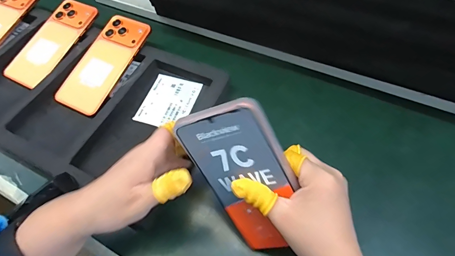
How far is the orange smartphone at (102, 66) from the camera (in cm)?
43.9
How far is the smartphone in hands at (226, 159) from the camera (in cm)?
25.5
